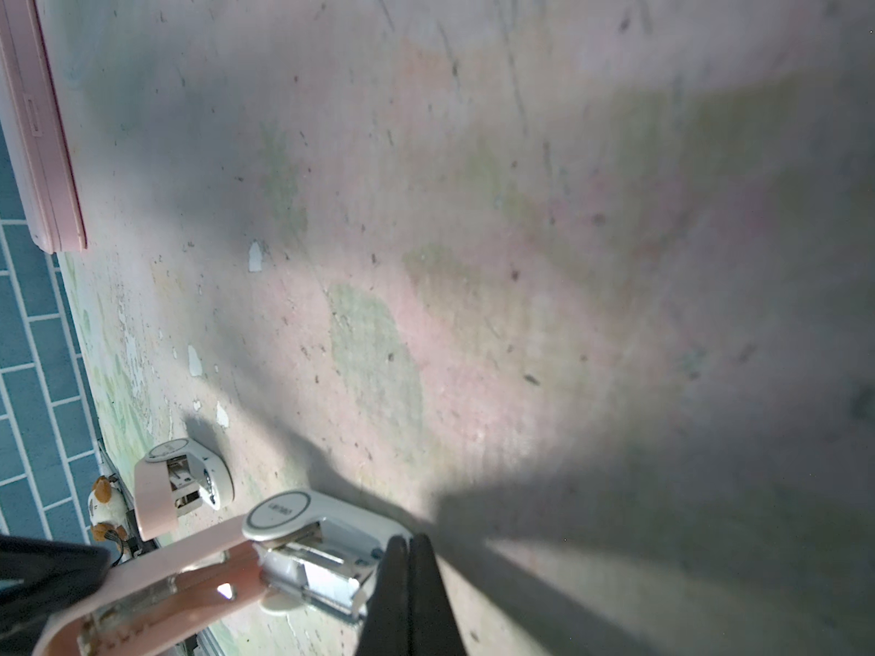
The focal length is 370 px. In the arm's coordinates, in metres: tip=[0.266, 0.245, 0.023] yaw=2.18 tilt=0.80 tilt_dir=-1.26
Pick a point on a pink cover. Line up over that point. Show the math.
Pink cover: pixel (7, 19)
Spot straight below the gripper: (424, 533)
Offset right in the image ≈ -0.383 m
Offset up in the image ≈ 0.220 m
Image right, in the arm's axes = (cos(yaw), sin(yaw)) = (cos(2.18), sin(2.18)) = (-0.572, 0.820)
Image up, in the arm's axes = (-sin(yaw), cos(yaw)) = (-0.820, -0.572)
Move = offset right * image right + offset up * image up = -0.383 * (-0.572, 0.820) + 0.220 * (-0.820, -0.572) = (0.039, -0.440) m
New position = tip + move = (0.266, 0.245) + (0.039, -0.440) = (0.305, -0.195) m
Distance to move = sqrt(0.039^2 + (-0.440)^2) = 0.442 m
Already lined up (within 0.02 m)? 0.442 >= 0.02, so no
